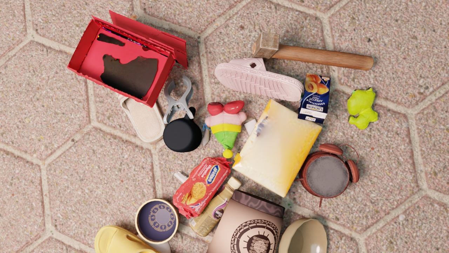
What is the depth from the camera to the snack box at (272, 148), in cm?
78.8
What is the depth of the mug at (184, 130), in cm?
82.6
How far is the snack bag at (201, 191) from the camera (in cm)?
80.1
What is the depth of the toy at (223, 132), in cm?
82.0
